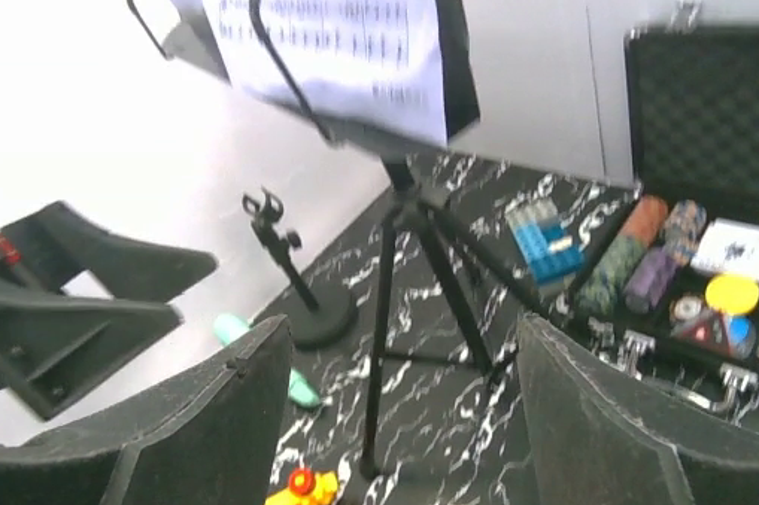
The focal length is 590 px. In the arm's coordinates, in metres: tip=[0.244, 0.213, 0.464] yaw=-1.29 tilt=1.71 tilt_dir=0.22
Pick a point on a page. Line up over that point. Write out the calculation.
Page: at (351, 20)
Where the gripper would land: below the image
Error right in the image ≈ -0.013 m
Error up in the image ≈ 0.154 m
Image right, in the arm's axes = (cos(yaw), sin(yaw)) = (cos(-1.29), sin(-1.29)) = (0.277, -0.961)
Image up, in the arm's axes = (-sin(yaw), cos(yaw)) = (0.961, 0.277)
Move = error right * image right + error up * image up = -0.013 * (0.277, -0.961) + 0.154 * (0.961, 0.277) = (0.144, 0.055) m
New position = tip + move = (0.244, 0.213) + (0.144, 0.055) = (0.388, 0.268) m
Length of the move = sqrt(0.144^2 + 0.055^2) = 0.154 m
Already lined up (within 0.02 m)? 0.154 >= 0.02, so no
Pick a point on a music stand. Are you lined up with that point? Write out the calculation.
Music stand: at (416, 210)
Where the gripper would land: below the image
Error right in the image ≈ -0.052 m
Error up in the image ≈ 0.276 m
Image right, in the arm's axes = (cos(yaw), sin(yaw)) = (cos(-1.29), sin(-1.29)) = (0.277, -0.961)
Image up, in the arm's axes = (-sin(yaw), cos(yaw)) = (0.961, 0.277)
Move = error right * image right + error up * image up = -0.052 * (0.277, -0.961) + 0.276 * (0.961, 0.277) = (0.251, 0.126) m
New position = tip + move = (0.244, 0.213) + (0.251, 0.126) = (0.495, 0.339) m
Length of the move = sqrt(0.251^2 + 0.126^2) = 0.281 m
Lined up (within 0.02 m)? 0.281 >= 0.02, so no
